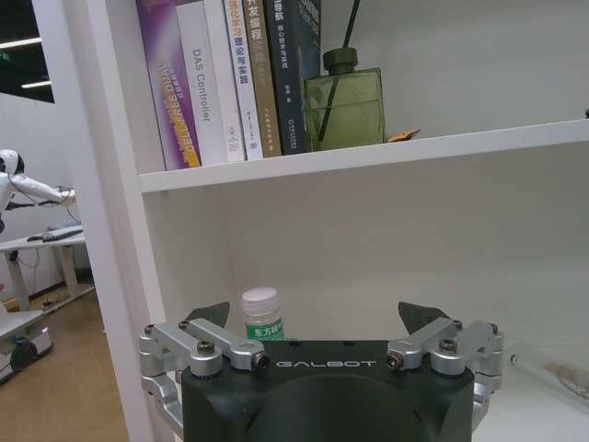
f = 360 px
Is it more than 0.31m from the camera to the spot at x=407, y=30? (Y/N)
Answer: Y
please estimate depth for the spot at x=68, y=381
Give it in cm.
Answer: 211.2cm
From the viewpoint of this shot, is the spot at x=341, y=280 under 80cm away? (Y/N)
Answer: Y
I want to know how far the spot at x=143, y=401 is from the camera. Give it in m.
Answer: 0.684m
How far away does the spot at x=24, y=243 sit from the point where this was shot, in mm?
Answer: 2867mm
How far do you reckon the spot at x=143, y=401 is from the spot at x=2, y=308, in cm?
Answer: 225.1cm
